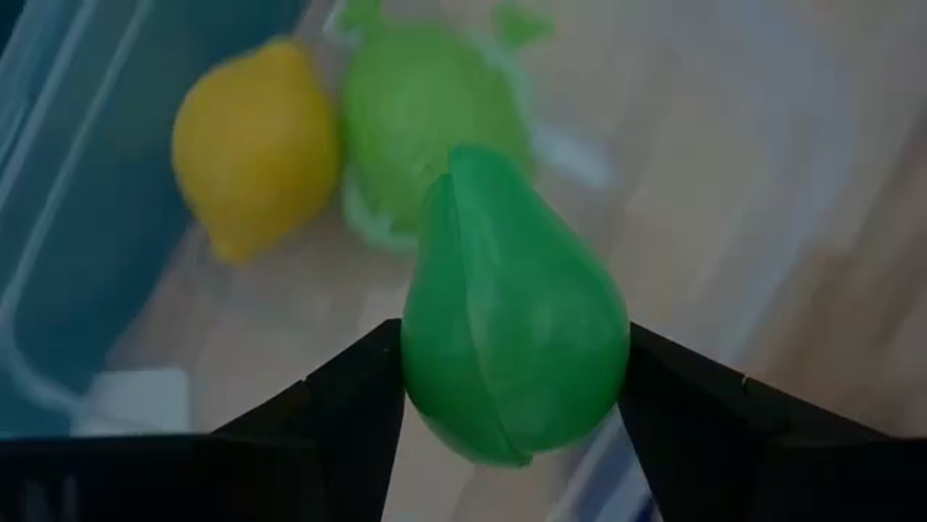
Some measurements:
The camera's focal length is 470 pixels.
1. Could you tell me the width of the lemon at 255,142?
A) 10 mm
B) 45 mm
C) 21 mm
D) 5 mm
B) 45 mm
